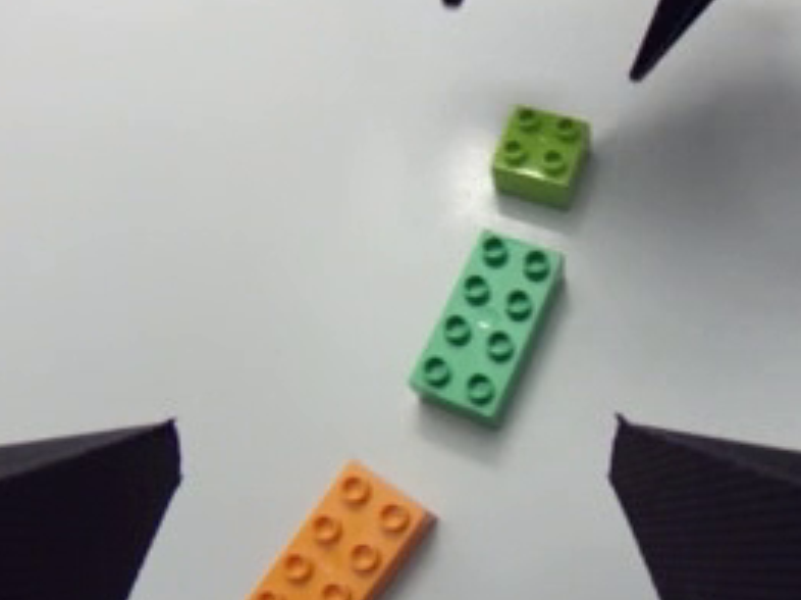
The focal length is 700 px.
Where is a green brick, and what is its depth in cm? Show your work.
Pixel: (490, 319)
Edges: (451, 409), (523, 243)
Size in the image = √((523 - 451)² + (409 - 243)²) = 181 px
Physical size ≈ 6.3 cm
Depth = focal length · physical size / size in the image = 700 · 6.3 / 181 = 24.4 cm
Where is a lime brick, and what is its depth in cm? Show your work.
Pixel: (542, 154)
Edges: (495, 145), (584, 168)
Size in the image = √((584 - 495)² + (168 - 145)²) = 92 px
Physical size ≈ 3.5 cm
Depth = focal length · physical size / size in the image = 700 · 3.5 / 92 = 26.6 cm
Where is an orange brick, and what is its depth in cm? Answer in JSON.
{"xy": [334, 555], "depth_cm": 20.8}
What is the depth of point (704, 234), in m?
0.25
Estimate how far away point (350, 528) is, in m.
0.21
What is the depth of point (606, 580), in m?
0.20
